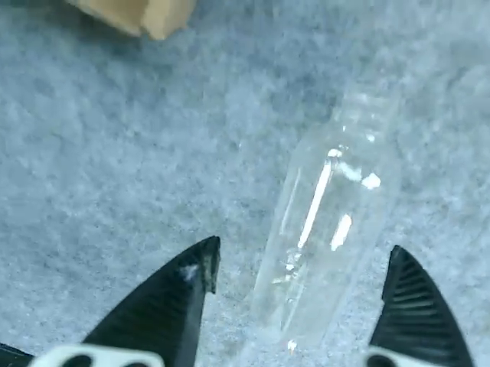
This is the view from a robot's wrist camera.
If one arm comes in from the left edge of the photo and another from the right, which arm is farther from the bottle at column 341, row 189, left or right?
Left

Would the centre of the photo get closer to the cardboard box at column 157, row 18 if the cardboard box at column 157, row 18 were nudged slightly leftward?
No

